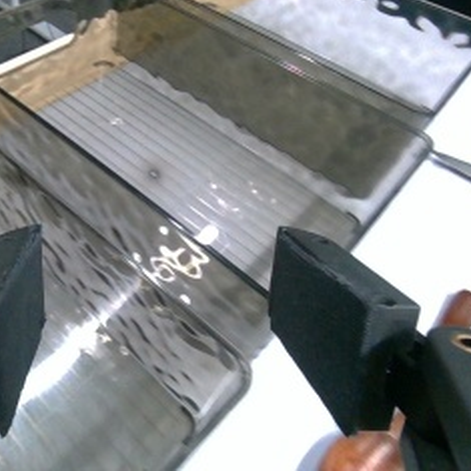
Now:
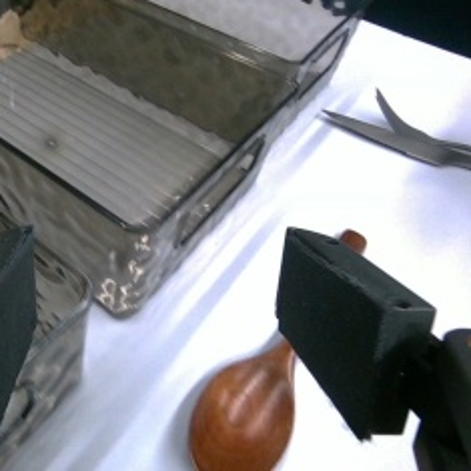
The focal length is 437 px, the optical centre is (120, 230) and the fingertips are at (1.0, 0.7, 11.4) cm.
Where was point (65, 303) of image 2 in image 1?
[206, 372]
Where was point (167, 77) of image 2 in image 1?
[274, 112]
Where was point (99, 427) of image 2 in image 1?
out of view
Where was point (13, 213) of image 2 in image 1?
[130, 254]
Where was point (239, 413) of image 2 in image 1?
out of view
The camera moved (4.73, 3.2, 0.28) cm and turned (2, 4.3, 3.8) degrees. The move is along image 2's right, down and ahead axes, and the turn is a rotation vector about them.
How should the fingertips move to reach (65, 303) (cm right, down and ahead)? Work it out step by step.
Match in image 1: (206, 372)
Lens distortion: small
With the camera's turn undone = (206, 372) rotated by (-2, -4.3, -3.8) degrees = (183, 382)
Shift in x = 183 - 65 = 118 px
Pixels from centre = 183 - 120 = 63 px
Depth = (focal length × move right - pixels from centre × move ahead) / shift = (437 × 4.73 - 63 × 0.28) / 118 = (2067.01 - 17.64) / 118 = 2049.37 / 118 = 17.4 cm
Right of the camera = (x - centre x) × depth / focal length = (65 - 120) × 17.4 / 437 = -2.2 cm
Down from the camera = (y - centre y) × depth / focal length = (303 - 230) × 17.4 / 437 = 2.9 cm
Offset = (right, down, depth) - fingertips = (-2.2, 2.9, 17.4) - (1.0, 0.7, 11.4) = (-3.2, 2.2, 6.0) cm
Between the fingers? no
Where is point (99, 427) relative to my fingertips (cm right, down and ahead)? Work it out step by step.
Match in image 1: out of view, so can't triangulate
Depth ≈ 19.8 cm
Right of the camera = (x - centre x) × depth / focal length = (99 - 120) × 19.8 / 437 = -1.0 cm
Down from the camera = (y - centre y) × depth / focal length = (427 - 230) × 19.8 / 437 = 8.9 cm
Offset = (right, down, depth) - fingertips = (-1.0, 8.9, 19.8) - (1.0, 0.7, 11.4) = (-2.0, 8.2, 8.4) cm
Between the fingers? no
